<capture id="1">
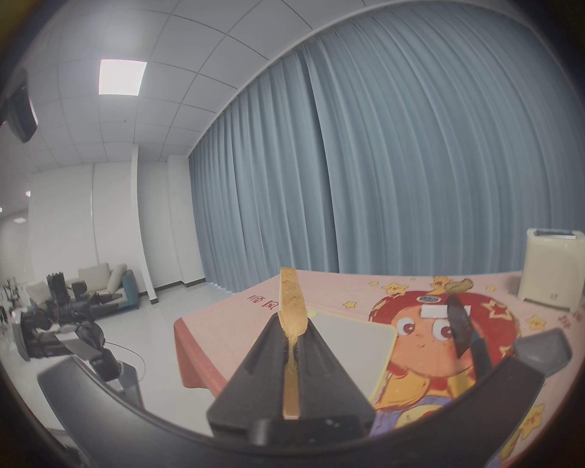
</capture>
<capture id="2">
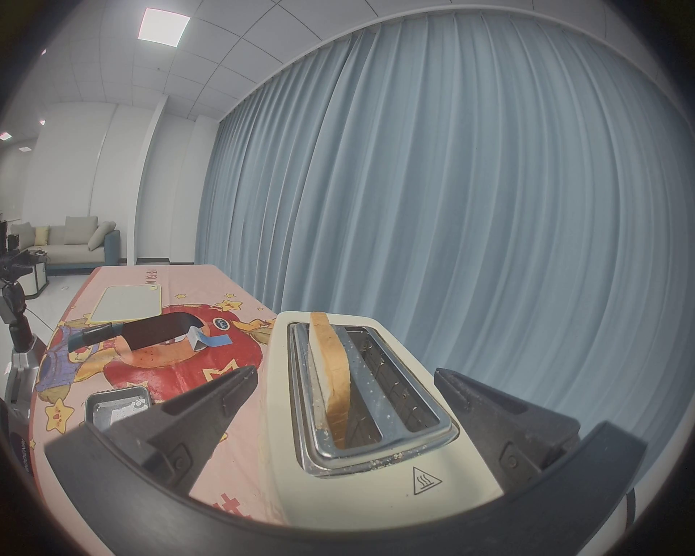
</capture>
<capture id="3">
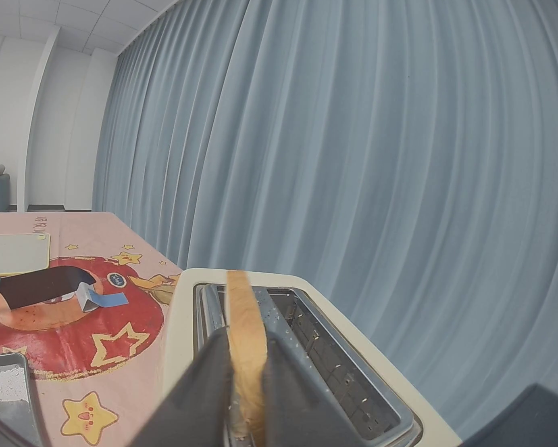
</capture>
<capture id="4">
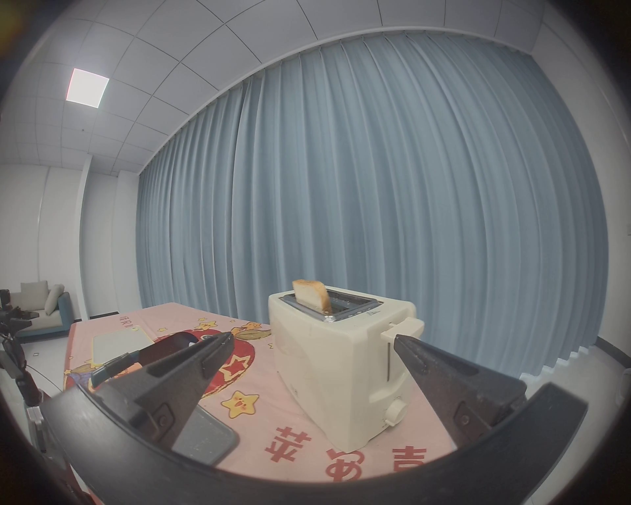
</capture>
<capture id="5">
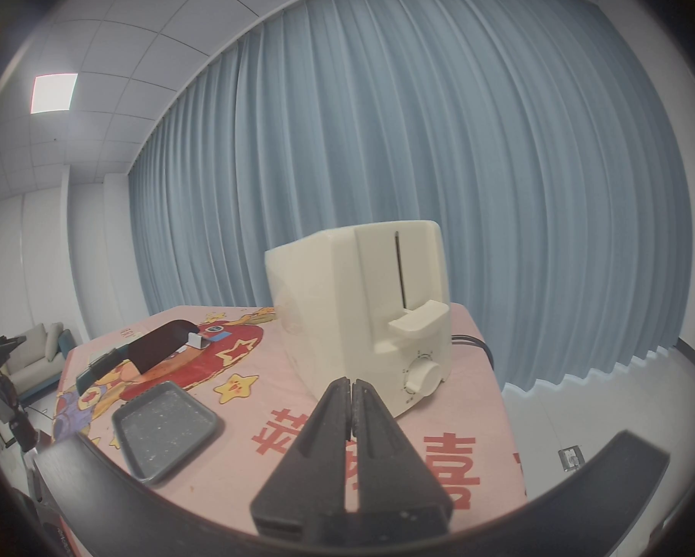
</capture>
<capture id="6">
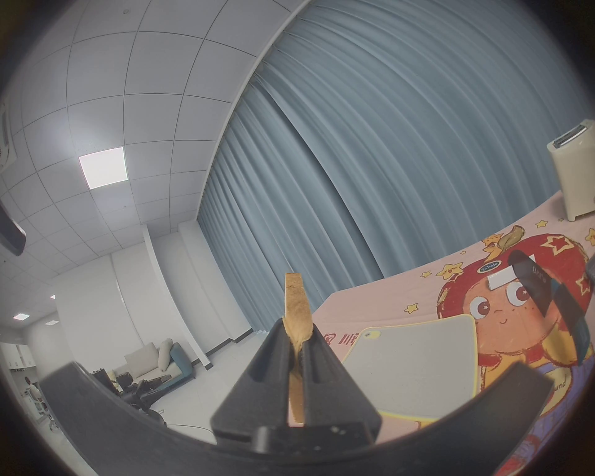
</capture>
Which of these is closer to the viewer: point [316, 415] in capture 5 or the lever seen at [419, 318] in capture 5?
point [316, 415] in capture 5
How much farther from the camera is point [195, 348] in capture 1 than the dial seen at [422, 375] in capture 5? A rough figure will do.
149 millimetres
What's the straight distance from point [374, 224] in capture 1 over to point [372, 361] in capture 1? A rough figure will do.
946 millimetres
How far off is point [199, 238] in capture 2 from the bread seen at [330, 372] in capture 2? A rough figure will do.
3899 millimetres
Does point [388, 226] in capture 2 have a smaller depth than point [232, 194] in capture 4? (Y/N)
Y
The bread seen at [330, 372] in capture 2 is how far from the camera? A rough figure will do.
93 millimetres
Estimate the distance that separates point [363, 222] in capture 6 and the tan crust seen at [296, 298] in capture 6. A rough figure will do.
1050 millimetres
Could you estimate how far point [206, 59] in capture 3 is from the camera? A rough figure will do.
1102 millimetres
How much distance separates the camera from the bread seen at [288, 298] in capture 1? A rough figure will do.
90 millimetres
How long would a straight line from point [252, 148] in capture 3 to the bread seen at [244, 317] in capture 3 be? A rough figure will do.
1007 millimetres
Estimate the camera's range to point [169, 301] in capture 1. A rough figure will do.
2227 millimetres
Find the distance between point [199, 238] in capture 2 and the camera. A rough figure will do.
2832 millimetres
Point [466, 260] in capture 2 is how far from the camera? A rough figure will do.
667 millimetres
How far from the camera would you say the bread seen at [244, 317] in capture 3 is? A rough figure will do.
81 millimetres
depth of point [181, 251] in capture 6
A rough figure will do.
3245 millimetres
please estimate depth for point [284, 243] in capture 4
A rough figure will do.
1064 millimetres
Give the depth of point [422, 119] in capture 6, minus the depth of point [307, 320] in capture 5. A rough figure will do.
483 millimetres
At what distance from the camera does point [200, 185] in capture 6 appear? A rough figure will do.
2605 millimetres
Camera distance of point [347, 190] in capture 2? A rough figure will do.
996 millimetres
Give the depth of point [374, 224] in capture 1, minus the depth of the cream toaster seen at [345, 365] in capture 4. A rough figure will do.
871 millimetres
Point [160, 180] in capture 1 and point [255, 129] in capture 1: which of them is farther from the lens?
point [160, 180] in capture 1
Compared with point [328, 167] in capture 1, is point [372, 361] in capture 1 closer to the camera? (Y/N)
Y
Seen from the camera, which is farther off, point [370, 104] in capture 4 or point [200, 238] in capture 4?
point [200, 238] in capture 4
